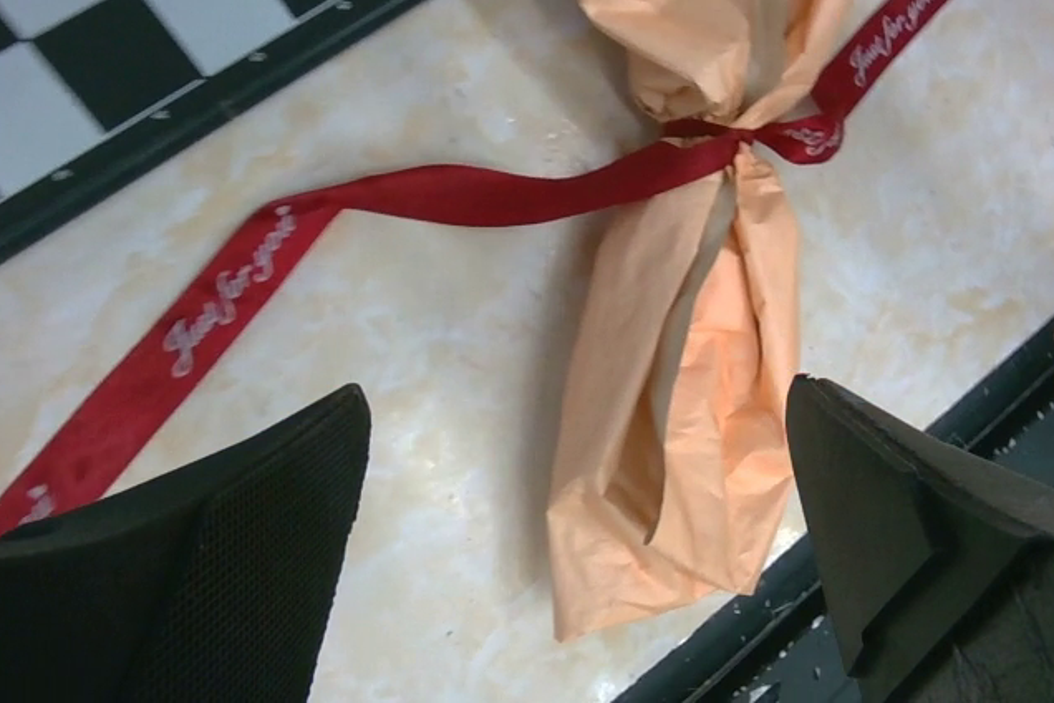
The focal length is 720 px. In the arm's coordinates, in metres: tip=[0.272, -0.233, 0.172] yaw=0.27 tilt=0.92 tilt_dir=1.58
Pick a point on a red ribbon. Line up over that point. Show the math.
Red ribbon: at (441, 193)
Where the gripper would land: (468, 354)
Error right in the image ≈ -0.012 m
Error up in the image ≈ 0.066 m
Image right, in the arm's axes = (cos(yaw), sin(yaw)) = (cos(0.27), sin(0.27)) = (0.964, 0.267)
Image up, in the arm's axes = (-sin(yaw), cos(yaw)) = (-0.267, 0.964)
Move = error right * image right + error up * image up = -0.012 * (0.964, 0.267) + 0.066 * (-0.267, 0.964) = (-0.029, 0.060) m
Target = tip + move = (0.272, -0.233) + (-0.029, 0.060) = (0.243, -0.173) m
Length of the move = sqrt((-0.029)^2 + 0.060^2) = 0.067 m
Lined up to begin with (within 0.02 m)? 0.067 >= 0.02, so no
